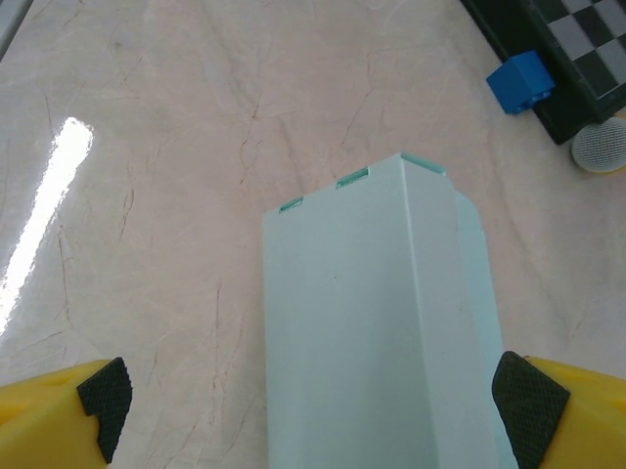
[request] Would packing the small blue block seen at <522, 82> away shrink the tally of items left of the gripper in the camera's view?
[reply] no
[request] Suppose you trimmed away the right half of the picture. Would most of the small blue block seen at <522, 82> remain?
[reply] no
